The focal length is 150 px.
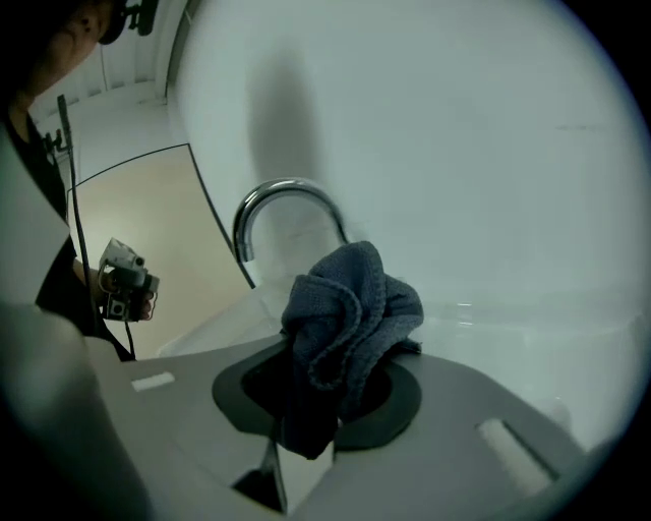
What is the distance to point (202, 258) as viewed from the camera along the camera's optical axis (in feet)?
2.30

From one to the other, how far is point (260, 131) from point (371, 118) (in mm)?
289

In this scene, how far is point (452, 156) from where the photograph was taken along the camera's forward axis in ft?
0.43

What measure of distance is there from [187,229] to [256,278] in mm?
479

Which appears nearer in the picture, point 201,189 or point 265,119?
point 265,119

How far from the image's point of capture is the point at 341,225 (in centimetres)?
18.6

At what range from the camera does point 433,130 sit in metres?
0.13

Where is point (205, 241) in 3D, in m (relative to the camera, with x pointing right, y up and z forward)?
(-0.644, 0.087, 0.725)

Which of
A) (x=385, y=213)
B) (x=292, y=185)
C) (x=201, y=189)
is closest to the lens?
(x=292, y=185)

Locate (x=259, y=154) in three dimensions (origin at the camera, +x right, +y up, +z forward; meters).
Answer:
(-0.166, 0.273, 0.344)

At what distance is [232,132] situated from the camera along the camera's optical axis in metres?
0.37

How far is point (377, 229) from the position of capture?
243mm

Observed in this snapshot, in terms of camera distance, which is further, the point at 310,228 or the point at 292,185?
the point at 310,228

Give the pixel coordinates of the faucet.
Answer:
(281, 193)

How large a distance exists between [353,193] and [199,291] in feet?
2.79

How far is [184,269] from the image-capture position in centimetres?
63.0

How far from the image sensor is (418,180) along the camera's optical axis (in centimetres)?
17.0

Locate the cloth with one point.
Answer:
[346, 304]

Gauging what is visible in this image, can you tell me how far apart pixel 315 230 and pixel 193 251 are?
0.75 meters
